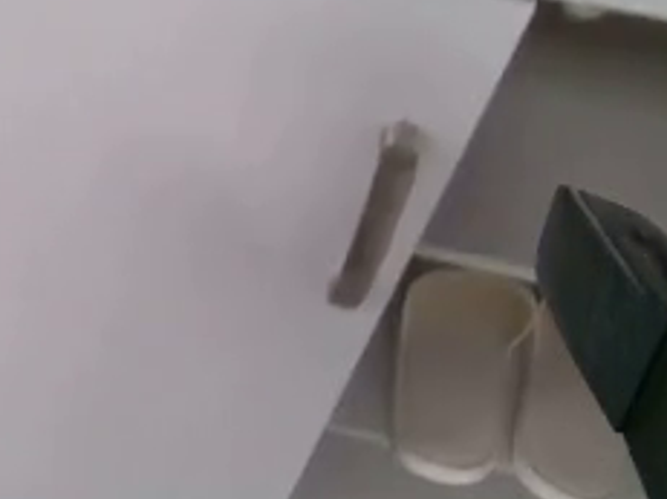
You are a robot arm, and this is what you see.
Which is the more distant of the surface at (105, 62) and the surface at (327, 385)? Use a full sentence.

Between the surface at (105, 62) and the surface at (327, 385), the more distant from the lens is the surface at (327, 385).

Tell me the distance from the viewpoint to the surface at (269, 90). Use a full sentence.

The surface at (269, 90) appears at a camera distance of 32 centimetres.

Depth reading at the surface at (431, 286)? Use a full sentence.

The distance from the camera to the surface at (431, 286) is 75 centimetres.

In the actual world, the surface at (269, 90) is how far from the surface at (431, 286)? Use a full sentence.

A straight line from the surface at (269, 90) to the surface at (431, 286) would be 45 centimetres long.

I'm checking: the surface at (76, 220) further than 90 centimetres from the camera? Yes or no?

No

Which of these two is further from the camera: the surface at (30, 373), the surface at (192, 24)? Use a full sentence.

Between the surface at (30, 373) and the surface at (192, 24), the more distant from the lens is the surface at (30, 373).

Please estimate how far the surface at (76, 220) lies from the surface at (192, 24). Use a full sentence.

The actual distance between the surface at (76, 220) and the surface at (192, 24) is close to 13 centimetres.

